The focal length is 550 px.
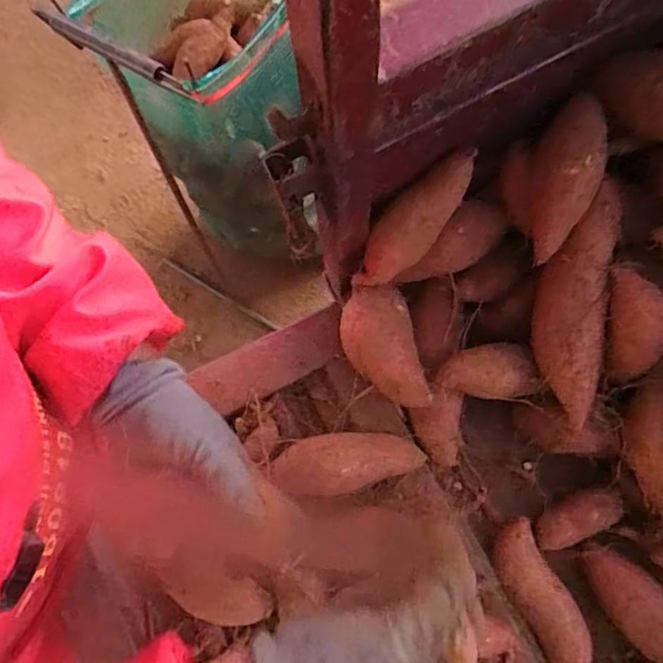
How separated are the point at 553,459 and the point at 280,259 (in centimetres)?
76.9

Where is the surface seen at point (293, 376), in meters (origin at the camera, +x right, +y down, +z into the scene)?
(-0.038, 0.044, 0.546)

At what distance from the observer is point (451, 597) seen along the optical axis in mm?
304

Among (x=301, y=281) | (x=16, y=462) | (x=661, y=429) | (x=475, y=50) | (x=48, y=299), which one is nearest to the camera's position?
(x=16, y=462)

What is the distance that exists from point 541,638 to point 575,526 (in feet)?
0.345

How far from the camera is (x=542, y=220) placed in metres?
0.446

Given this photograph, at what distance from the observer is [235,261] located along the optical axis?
1.253m

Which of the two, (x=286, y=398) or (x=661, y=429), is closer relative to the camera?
(x=661, y=429)

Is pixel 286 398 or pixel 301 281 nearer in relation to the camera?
pixel 286 398

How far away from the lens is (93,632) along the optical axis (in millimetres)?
474

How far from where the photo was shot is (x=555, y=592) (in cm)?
51.1

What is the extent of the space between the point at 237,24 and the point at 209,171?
215 mm

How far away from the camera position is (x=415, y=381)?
1.583 ft

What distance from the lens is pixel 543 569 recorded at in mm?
516

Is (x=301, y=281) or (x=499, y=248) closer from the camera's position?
(x=499, y=248)

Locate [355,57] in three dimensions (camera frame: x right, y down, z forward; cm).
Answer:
(1.1, -12.5, 25.3)

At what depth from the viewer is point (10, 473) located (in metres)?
0.219

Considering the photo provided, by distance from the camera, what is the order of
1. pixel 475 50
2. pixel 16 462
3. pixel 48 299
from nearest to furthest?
pixel 16 462 → pixel 475 50 → pixel 48 299

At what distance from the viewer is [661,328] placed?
1.471ft

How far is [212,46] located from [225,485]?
0.694 m

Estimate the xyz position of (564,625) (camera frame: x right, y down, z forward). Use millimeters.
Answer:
(211, 266, 500)

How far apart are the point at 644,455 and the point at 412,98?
0.371 metres
